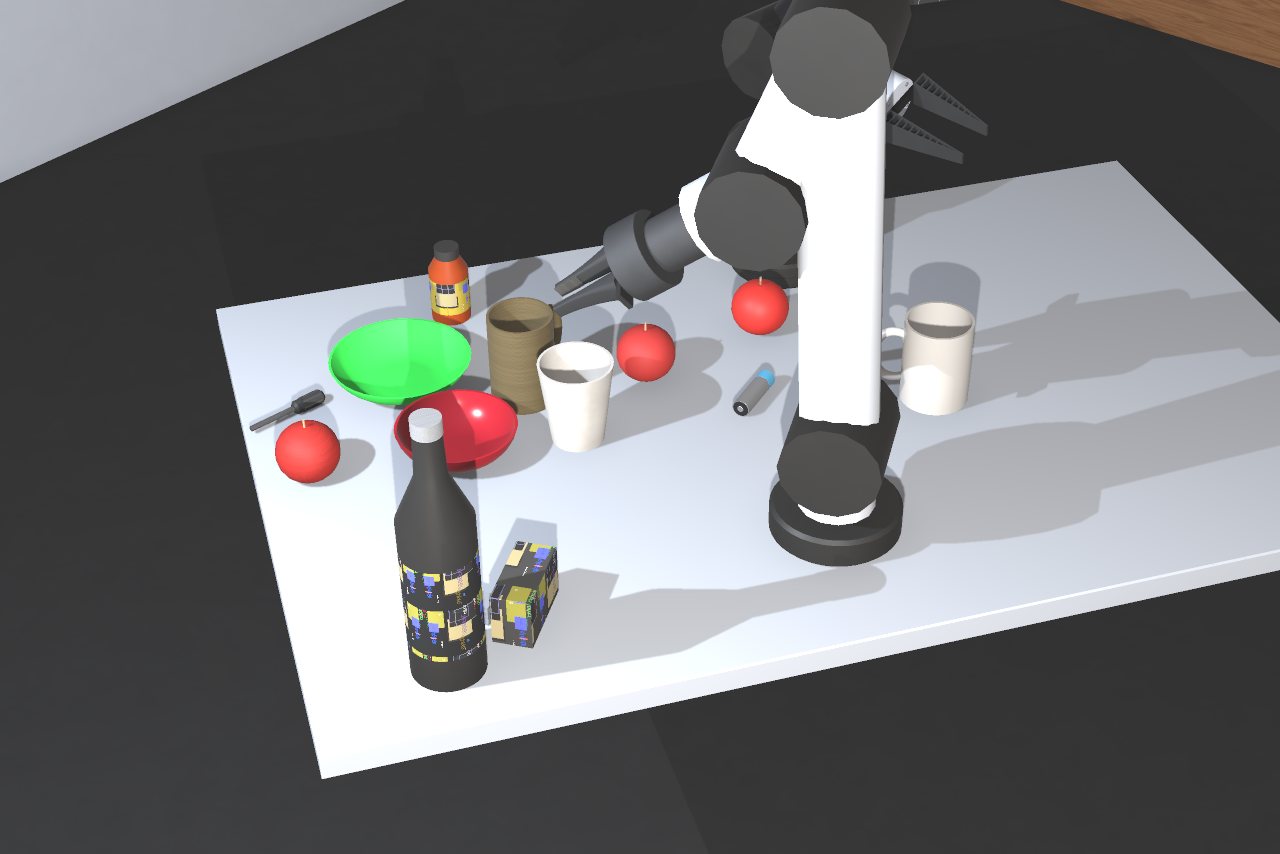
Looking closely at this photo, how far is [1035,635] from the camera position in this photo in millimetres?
3179

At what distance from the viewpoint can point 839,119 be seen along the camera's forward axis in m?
1.815

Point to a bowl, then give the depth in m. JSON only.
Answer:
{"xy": [465, 427], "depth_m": 2.283}

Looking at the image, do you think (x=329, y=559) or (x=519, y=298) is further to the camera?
(x=519, y=298)

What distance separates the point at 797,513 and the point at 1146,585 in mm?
365

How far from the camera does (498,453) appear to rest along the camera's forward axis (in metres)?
2.198

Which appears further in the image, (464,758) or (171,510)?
(171,510)

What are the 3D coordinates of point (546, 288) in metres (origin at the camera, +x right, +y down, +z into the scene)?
(-0.117, -0.174, 2.529)

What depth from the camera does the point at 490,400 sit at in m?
2.278

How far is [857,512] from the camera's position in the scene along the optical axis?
6.721ft

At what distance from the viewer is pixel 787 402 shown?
2.324 metres

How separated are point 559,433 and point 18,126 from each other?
2567 mm

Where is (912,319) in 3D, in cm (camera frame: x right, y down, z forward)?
(31.1, -12.3, 229.7)

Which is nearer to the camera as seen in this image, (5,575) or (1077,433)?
(1077,433)

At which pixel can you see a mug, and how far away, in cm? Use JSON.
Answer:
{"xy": [520, 350], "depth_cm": 225.9}

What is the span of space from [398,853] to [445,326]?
849mm

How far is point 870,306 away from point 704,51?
303.2 cm

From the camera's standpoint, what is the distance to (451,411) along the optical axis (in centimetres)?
228.8

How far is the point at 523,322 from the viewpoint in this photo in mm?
2324
